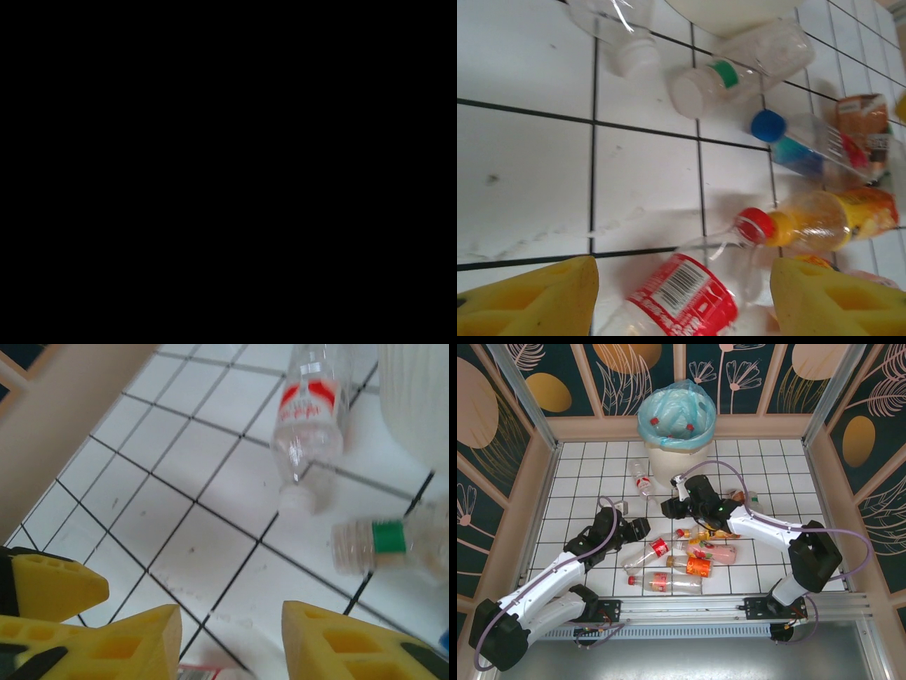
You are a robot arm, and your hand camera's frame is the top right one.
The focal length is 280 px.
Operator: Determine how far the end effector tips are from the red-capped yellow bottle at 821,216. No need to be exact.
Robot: 0.22 m
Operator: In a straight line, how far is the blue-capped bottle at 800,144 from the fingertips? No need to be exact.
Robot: 0.23 m
